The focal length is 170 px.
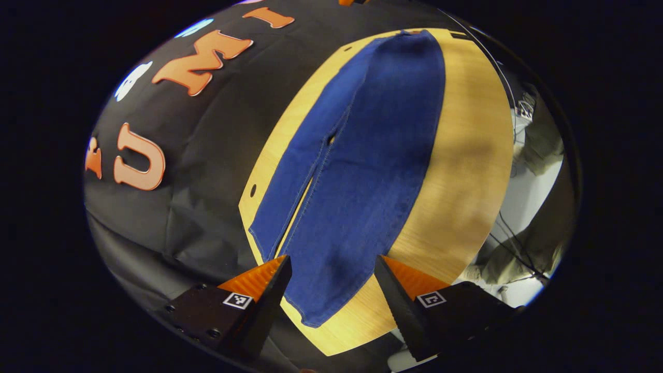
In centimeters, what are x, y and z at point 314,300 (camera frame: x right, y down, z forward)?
(-2.6, 20.7, 21.6)

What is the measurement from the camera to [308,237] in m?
0.284

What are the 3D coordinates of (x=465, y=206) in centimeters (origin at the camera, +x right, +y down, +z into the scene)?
(14.3, 2.0, 13.1)

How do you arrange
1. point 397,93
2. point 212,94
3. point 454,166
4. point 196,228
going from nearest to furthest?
point 454,166
point 397,93
point 212,94
point 196,228

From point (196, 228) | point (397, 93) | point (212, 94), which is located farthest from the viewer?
point (196, 228)

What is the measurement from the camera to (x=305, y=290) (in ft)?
0.781

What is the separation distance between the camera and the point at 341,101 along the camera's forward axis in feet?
1.169

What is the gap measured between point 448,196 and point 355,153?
16.6 centimetres

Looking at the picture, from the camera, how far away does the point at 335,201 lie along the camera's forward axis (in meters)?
0.269

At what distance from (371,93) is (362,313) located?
0.432 m

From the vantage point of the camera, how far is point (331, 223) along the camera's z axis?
0.846ft

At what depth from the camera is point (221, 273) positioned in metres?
0.586

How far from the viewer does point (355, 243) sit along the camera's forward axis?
21.4 cm

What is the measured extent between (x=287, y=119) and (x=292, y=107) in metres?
0.082

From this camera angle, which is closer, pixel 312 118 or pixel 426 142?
pixel 426 142

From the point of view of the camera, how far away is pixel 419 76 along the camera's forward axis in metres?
0.199

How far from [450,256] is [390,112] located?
9.88 inches

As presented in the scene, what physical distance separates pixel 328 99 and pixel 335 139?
0.201m

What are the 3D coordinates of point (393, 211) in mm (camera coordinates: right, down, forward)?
(77, 30, 192)

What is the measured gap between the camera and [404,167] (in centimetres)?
19.7

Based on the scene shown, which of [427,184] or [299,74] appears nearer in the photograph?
[427,184]

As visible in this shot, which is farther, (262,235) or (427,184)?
(262,235)

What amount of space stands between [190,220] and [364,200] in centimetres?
78.6
